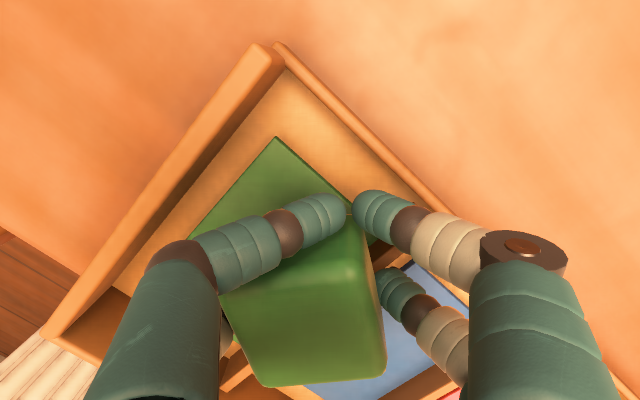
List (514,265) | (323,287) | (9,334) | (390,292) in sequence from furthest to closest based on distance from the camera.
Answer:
(9,334) → (390,292) → (323,287) → (514,265)

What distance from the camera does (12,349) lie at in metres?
1.358

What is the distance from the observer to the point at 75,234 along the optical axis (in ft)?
0.548

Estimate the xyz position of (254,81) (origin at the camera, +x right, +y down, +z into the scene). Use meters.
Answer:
(-0.019, -0.035, 0.090)

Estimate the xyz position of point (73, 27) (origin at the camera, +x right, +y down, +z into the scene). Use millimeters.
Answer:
(-102, -72, 126)

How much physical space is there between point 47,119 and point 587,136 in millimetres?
247

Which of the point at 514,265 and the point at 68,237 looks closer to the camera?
the point at 514,265

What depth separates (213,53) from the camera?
0.419 feet

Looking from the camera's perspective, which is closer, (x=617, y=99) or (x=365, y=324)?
(x=365, y=324)

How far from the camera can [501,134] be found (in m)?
0.136

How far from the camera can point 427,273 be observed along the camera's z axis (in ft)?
0.497

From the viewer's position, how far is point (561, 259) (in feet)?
0.219

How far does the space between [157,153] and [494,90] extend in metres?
0.155

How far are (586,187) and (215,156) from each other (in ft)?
0.574

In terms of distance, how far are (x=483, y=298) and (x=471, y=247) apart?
1.7 centimetres

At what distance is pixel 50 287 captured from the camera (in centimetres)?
120.4

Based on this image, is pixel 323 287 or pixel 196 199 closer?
pixel 323 287

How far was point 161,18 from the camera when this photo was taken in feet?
0.405

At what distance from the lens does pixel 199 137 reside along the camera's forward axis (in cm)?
9.7

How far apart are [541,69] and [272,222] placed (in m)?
0.126

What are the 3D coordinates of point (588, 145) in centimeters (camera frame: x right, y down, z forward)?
(12.1, -2.5, 13.7)

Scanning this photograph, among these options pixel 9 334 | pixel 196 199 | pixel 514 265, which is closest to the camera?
pixel 514 265

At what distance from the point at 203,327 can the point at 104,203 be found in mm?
138
